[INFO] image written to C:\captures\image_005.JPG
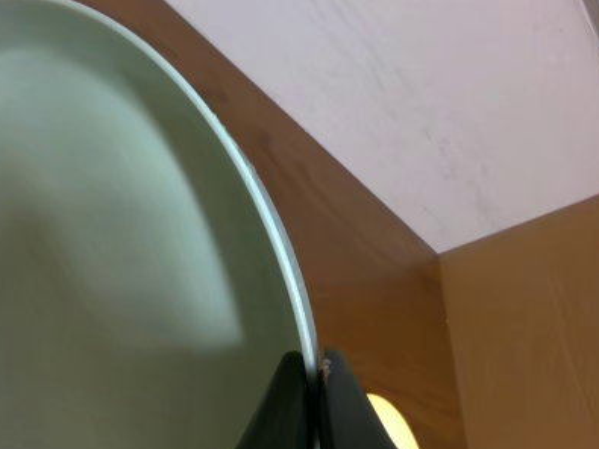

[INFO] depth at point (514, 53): 582 millimetres
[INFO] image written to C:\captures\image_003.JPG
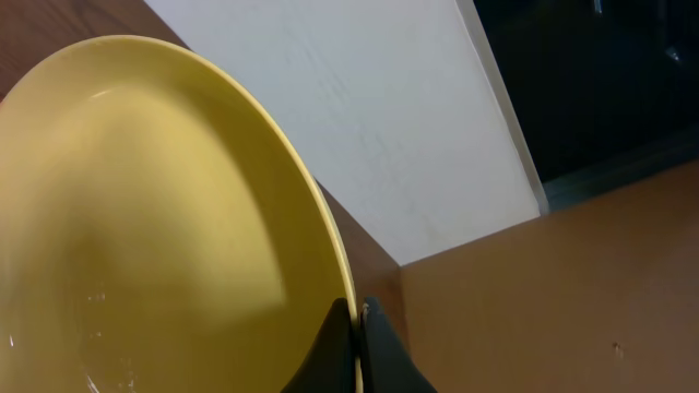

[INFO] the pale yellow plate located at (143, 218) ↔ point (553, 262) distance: 774 millimetres
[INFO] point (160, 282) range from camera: 133 millimetres
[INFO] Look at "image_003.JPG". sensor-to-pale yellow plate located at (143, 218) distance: 133 millimetres
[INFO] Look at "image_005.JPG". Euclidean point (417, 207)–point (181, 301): 721 millimetres
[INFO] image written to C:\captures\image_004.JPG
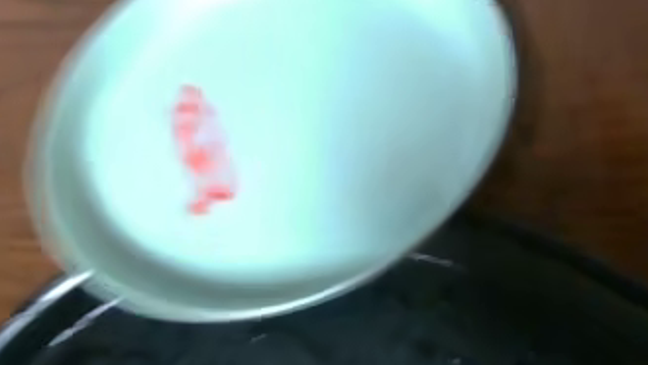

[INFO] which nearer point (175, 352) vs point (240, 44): point (175, 352)
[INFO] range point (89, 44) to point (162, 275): 119 millimetres
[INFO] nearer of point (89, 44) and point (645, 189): point (645, 189)
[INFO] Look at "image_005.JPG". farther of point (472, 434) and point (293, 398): point (472, 434)
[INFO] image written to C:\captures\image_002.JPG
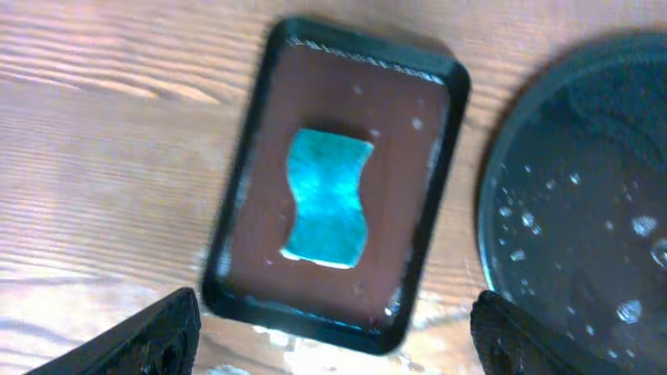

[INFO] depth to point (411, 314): 306 millimetres
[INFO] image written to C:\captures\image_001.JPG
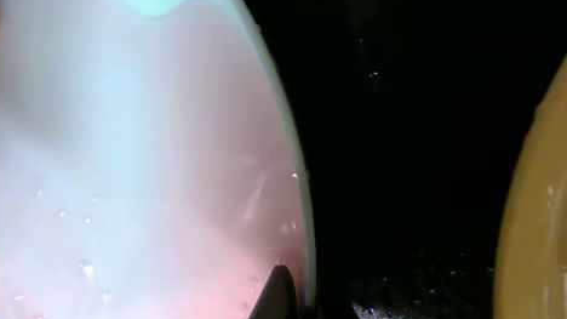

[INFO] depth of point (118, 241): 118 millimetres
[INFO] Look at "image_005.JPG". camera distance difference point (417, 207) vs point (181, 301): 684 millimetres
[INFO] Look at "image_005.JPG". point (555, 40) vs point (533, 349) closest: point (555, 40)
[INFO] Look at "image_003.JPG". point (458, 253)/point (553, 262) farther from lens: point (458, 253)
